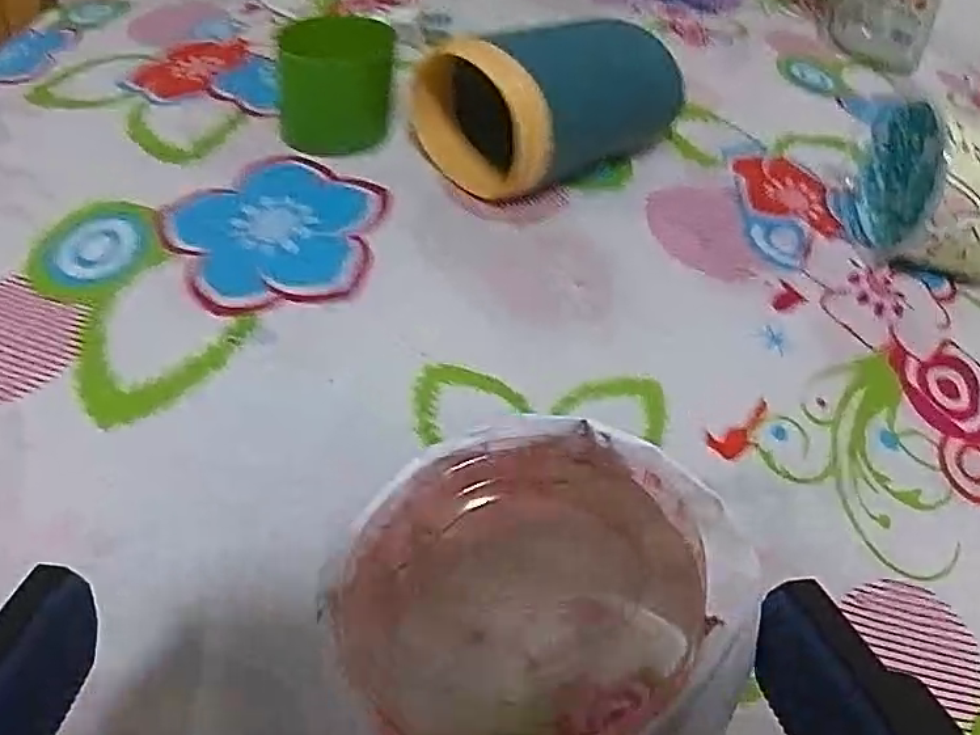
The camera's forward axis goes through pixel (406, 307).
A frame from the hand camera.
Query: In the camera's frame, with x right, y up, z backward, what is the (x, y, z) position of the green plastic cup in m?
Result: (-0.033, 0.109, -0.303)
